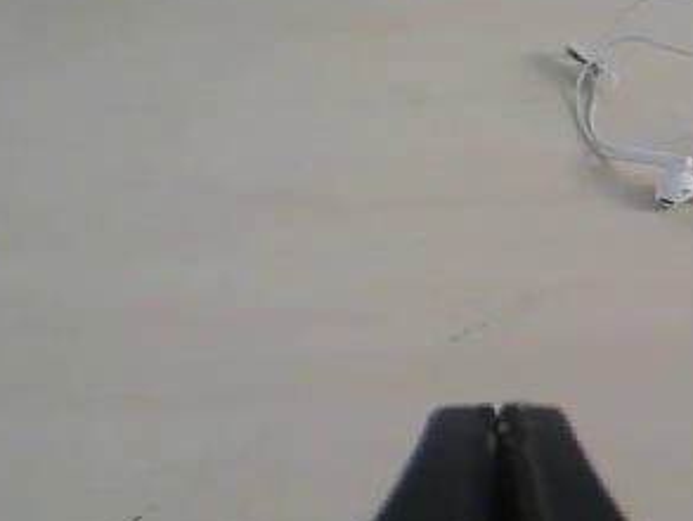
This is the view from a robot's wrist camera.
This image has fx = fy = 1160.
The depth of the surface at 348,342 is 389 mm.
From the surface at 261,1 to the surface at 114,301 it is 225 mm.
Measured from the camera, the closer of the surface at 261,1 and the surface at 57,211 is the surface at 57,211.
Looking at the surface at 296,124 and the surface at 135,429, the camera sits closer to the surface at 135,429.
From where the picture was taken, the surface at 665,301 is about 386 mm away.
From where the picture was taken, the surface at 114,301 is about 418 mm away.
